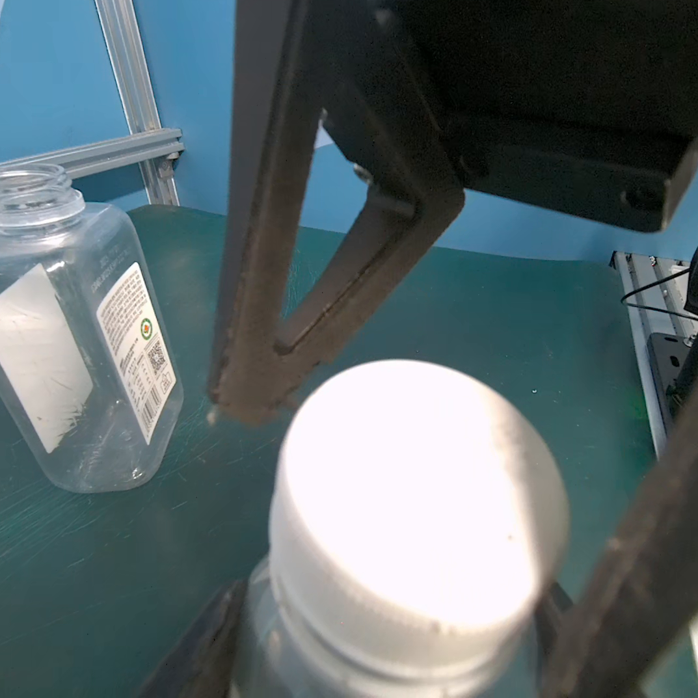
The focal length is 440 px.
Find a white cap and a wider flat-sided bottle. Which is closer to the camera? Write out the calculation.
White cap: at (419, 498), depth ≈ 6.3 cm
Wider flat-sided bottle: at (59, 337), depth ≈ 19.6 cm
Compare the depths: 6.3 < 19.6
Closer to the camera: white cap
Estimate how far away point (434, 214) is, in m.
0.11
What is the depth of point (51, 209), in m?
0.19
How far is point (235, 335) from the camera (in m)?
0.08
